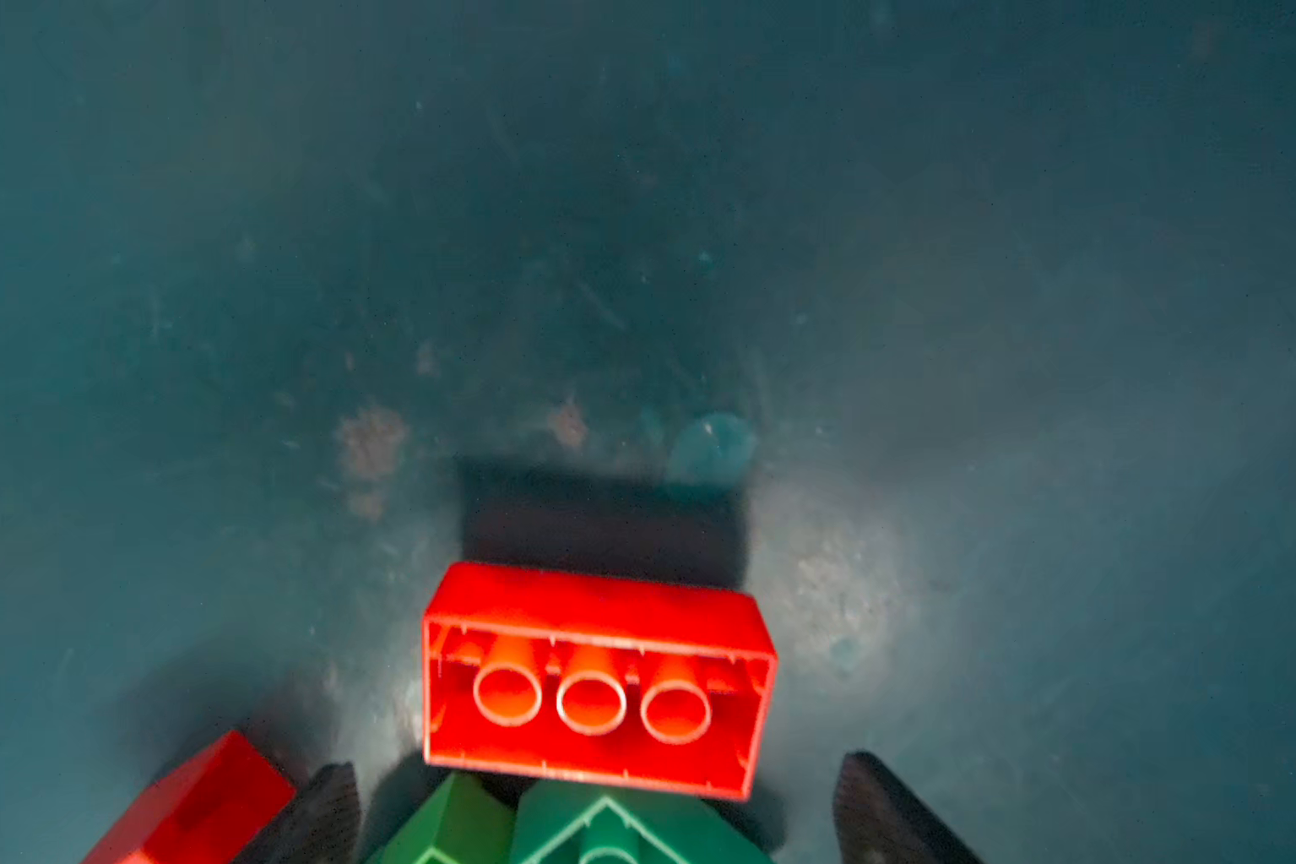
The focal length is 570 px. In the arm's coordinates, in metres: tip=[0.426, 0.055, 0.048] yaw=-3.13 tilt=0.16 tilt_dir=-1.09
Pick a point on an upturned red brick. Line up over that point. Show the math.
Upturned red brick: pixel (596, 681)
Where the gripper would land: (572, 742)
Offset right in the image ~ 0.004 m
Offset up in the image ~ 0.008 m
Image right, in the arm's axes = (cos(yaw), sin(yaw)) = (cos(-3.13), sin(-3.13)) = (-1.000, -0.012)
Image up, in the arm's axes = (-sin(yaw), cos(yaw)) = (0.012, -1.000)
Move = offset right * image right + offset up * image up = 0.004 * (-1.000, -0.012) + 0.008 * (0.012, -1.000) = (-0.004, -0.008) m
New position = tip + move = (0.426, 0.055) + (-0.004, -0.008) = (0.422, 0.047) m
Distance to move = sqrt((-0.004)**2 + (-0.008)**2) = 0.009 m
Lined up to begin with (within 0.02 m)? 0.009 < 0.02, so yes
